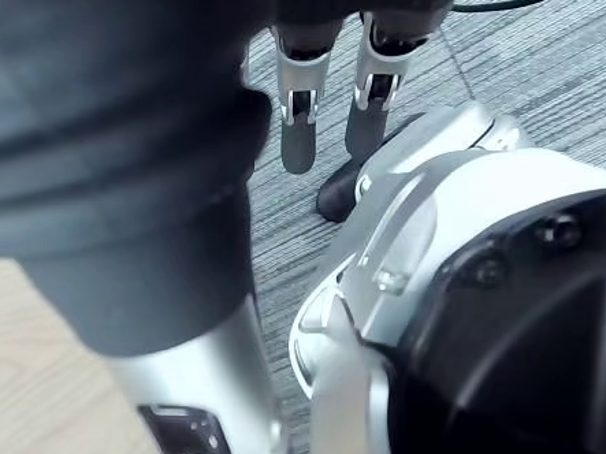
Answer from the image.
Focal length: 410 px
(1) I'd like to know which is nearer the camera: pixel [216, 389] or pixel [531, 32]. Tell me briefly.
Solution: Pretty sure it's pixel [216, 389].
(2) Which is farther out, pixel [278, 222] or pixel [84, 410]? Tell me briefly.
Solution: pixel [278, 222]
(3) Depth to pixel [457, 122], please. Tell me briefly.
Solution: About 13.5 in from the camera.
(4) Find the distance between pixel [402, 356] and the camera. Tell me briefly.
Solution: 3.9 in from the camera.
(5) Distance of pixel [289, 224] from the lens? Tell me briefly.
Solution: I'd estimate 25.1 in.
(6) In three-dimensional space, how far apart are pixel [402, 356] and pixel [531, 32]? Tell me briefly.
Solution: Somewhere around 24.3 in.
